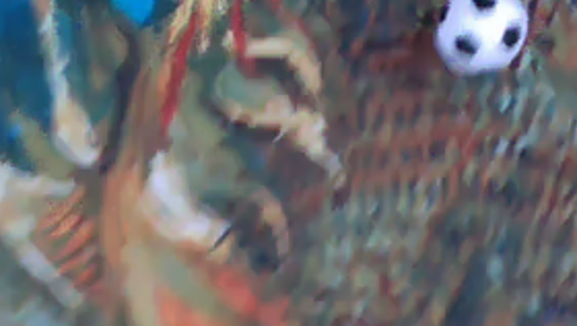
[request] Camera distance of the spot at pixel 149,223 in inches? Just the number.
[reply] 15.8
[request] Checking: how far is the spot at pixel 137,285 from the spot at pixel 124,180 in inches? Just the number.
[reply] 1.8
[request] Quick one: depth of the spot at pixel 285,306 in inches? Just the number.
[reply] 16.1
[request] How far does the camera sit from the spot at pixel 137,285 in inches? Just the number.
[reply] 15.9
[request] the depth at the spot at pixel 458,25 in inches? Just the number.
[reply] 14.8
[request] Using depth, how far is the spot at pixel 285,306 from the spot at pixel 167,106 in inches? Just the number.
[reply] 4.0
